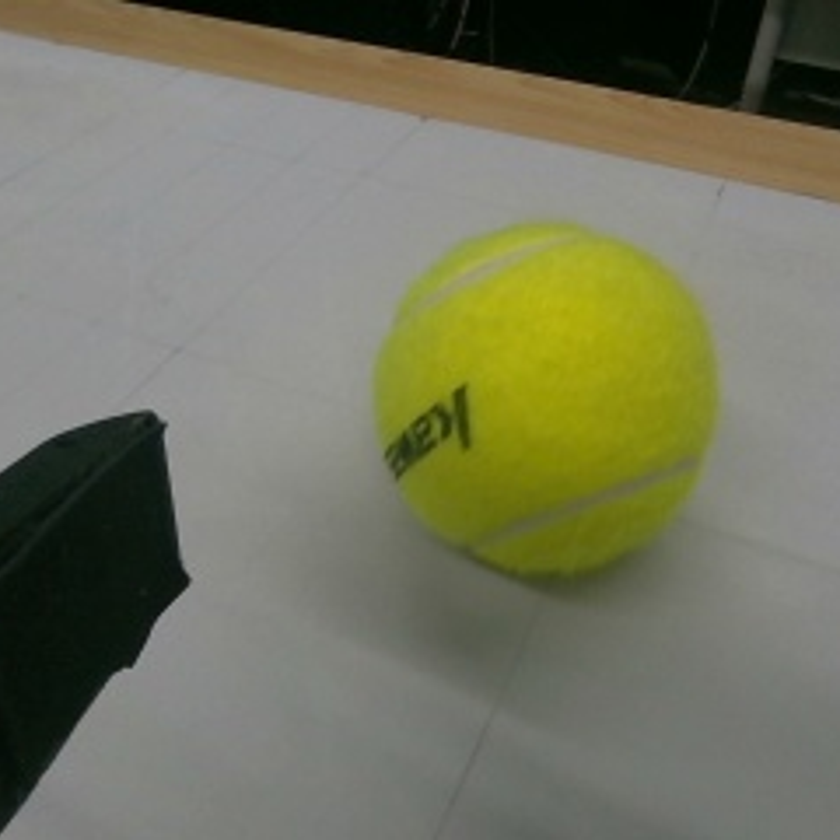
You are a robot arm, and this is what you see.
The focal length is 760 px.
[request] Need depth of the tennis ball at pixel column 544, row 376 from the camera. Give it in centimeters. Reply in plain English.
[reply] Maybe 11.9 cm.
[request] width check, the tennis ball at pixel column 544, row 376 vs 14 cm: is it wider
(yes/no)
[reply] no
